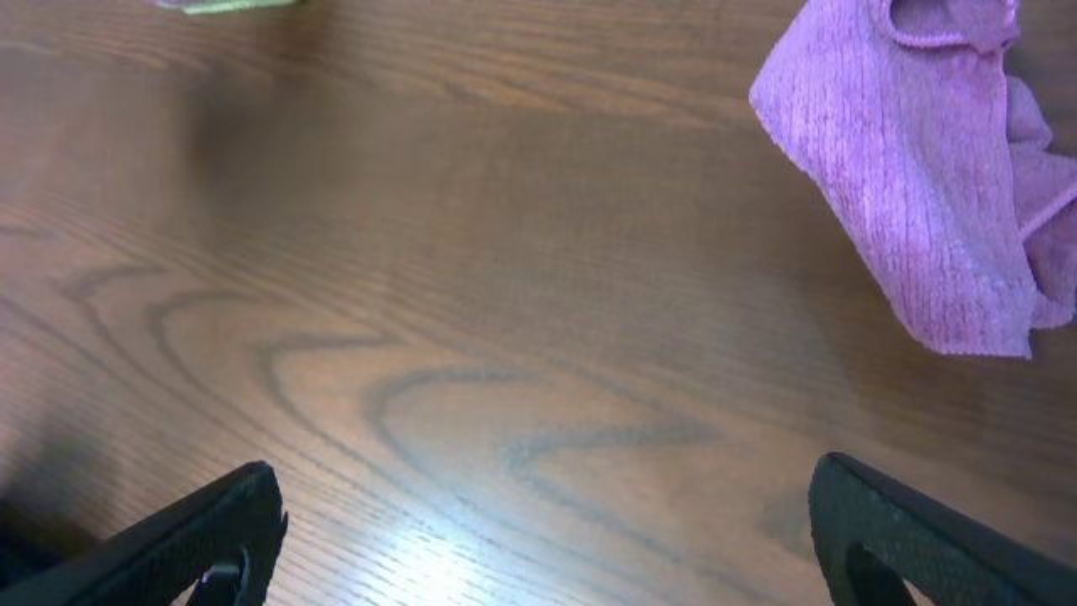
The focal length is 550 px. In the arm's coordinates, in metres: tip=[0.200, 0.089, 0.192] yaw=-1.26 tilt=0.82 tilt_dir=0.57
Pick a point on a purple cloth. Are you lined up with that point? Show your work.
Purple cloth: pixel (896, 111)
Going straight down, the gripper lands at: (638, 503)
Error right in the picture: about 0.132 m
Error up in the picture: about 0.169 m
Picture right, in the arm's axes = (cos(yaw), sin(yaw)) = (cos(-1.26), sin(-1.26)) = (0.306, -0.952)
Picture up, in the arm's axes = (-sin(yaw), cos(yaw)) = (0.952, 0.306)
Move = error right * picture right + error up * picture up = 0.132 * (0.306, -0.952) + 0.169 * (0.952, 0.306) = (0.201, -0.074) m
New position = tip + move = (0.200, 0.089) + (0.201, -0.074) = (0.401, 0.015) m
Length of the move = sqrt(0.201^2 + (-0.074)^2) = 0.214 m
Lined up (within 0.02 m)? 0.214 >= 0.02, so no
